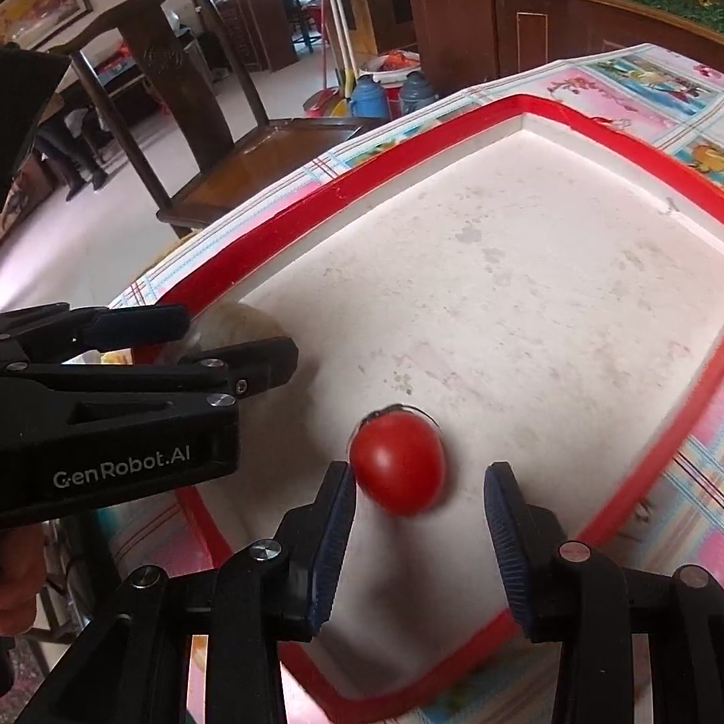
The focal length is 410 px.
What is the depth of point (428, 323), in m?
0.181
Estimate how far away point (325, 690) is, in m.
0.091
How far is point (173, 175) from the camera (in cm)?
192.8
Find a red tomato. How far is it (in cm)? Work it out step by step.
Location: (397, 463)
Opposite edges: (381, 409), (421, 514)
Span in pixels = √((421 - 381)² + (514 - 409)²) = 112 px
True span ≈ 3.7 cm
Distance from the camera = focal length · true span / span in pixels = 410 · 3.7 / 112 = 13.5 cm
